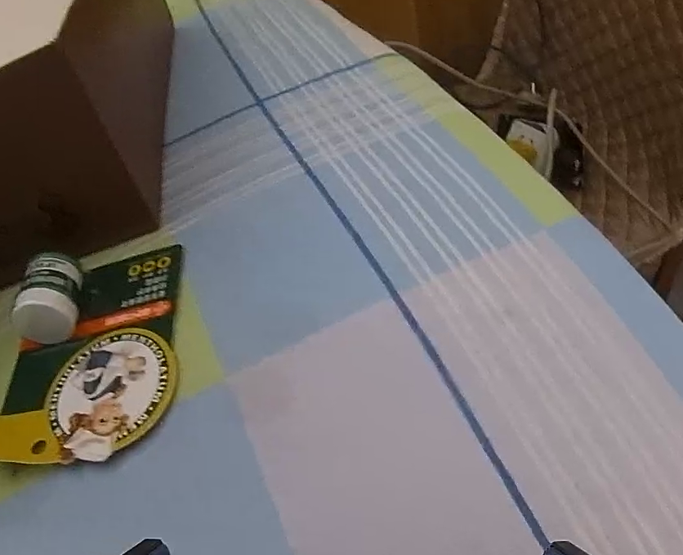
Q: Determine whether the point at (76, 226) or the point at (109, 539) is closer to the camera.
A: The point at (109, 539)
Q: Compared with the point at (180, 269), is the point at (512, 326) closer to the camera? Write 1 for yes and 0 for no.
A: 1
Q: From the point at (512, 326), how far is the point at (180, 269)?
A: 15.5 cm
